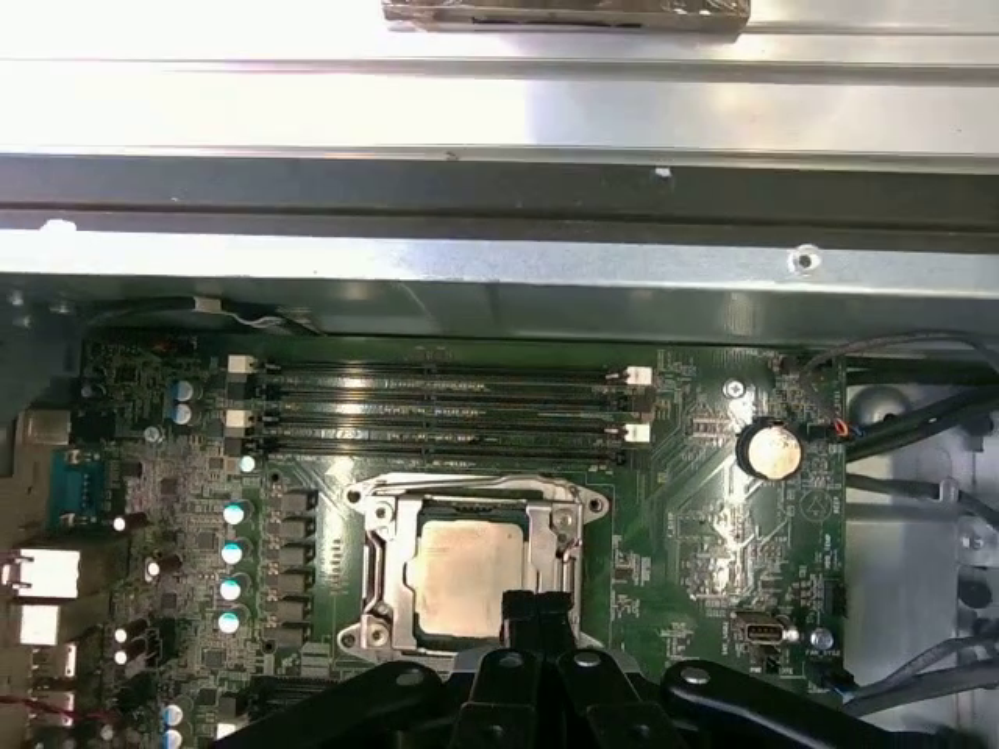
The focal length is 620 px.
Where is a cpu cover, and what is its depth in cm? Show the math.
Position in the image: (470, 500)
Opposite edges: (365, 566), (580, 578)
Size in pixels = √((580 - 365)² + (578 - 566)²) = 215 px
Physical size ≈ 8.2 cm
Depth = focal length · physical size / size in pixels = 620 · 8.2 / 215 = 23.6 cm
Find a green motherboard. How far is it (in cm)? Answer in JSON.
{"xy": [687, 517], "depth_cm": 23.8}
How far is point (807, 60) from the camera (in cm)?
26.8
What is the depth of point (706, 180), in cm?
9.3
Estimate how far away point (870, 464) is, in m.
0.252
